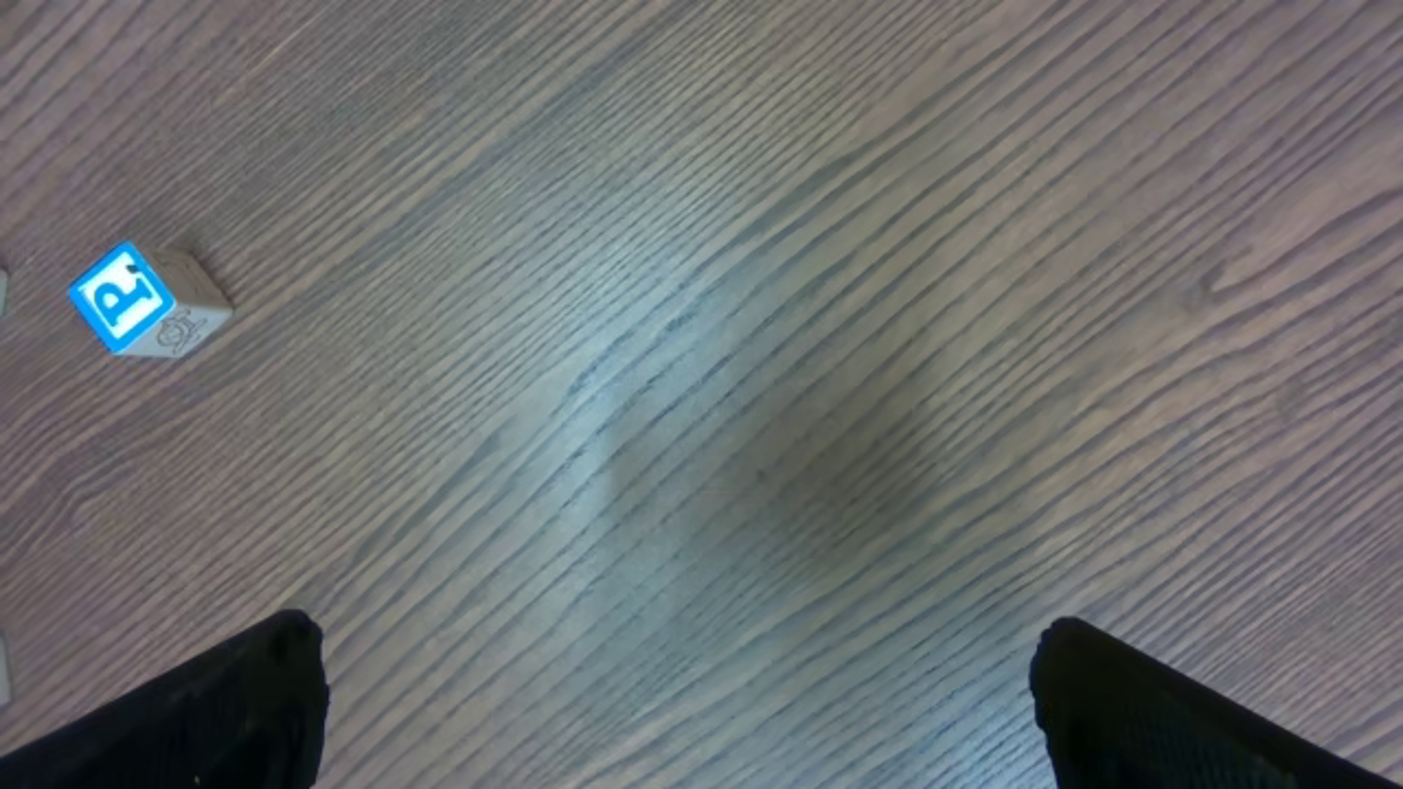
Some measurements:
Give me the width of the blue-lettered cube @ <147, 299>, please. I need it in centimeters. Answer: about 4.0 cm
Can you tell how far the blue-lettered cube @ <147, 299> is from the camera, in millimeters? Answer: about 248 mm
